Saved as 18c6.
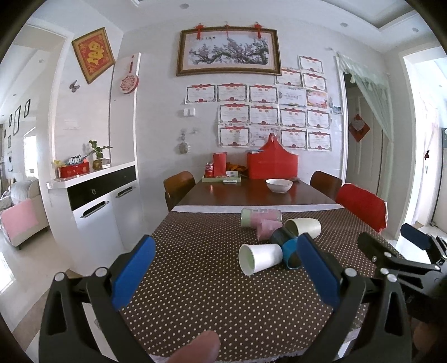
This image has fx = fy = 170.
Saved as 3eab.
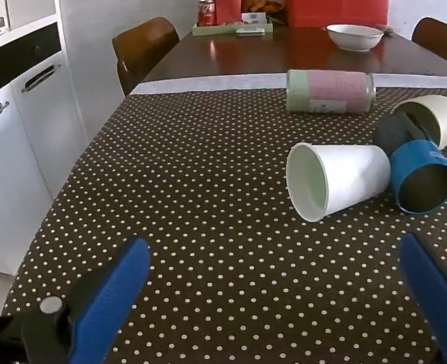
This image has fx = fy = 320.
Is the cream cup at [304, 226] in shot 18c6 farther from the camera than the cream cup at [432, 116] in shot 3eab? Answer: Yes
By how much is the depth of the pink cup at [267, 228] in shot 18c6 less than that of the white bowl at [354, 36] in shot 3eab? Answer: 27.1 centimetres
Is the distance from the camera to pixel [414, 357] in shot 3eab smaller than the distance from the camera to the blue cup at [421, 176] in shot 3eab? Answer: Yes
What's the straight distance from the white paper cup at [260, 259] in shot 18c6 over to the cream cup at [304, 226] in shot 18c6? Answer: Approximately 18.1 centimetres
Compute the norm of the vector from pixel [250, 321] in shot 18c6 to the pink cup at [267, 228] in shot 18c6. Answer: Approximately 28.7 centimetres
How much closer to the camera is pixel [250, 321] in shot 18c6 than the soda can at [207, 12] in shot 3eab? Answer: 87.6 centimetres
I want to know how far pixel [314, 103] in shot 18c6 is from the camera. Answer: Approximately 135.9 centimetres
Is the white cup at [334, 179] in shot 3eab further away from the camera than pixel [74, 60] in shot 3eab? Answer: No
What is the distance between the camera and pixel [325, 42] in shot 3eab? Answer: Approximately 88.5 centimetres
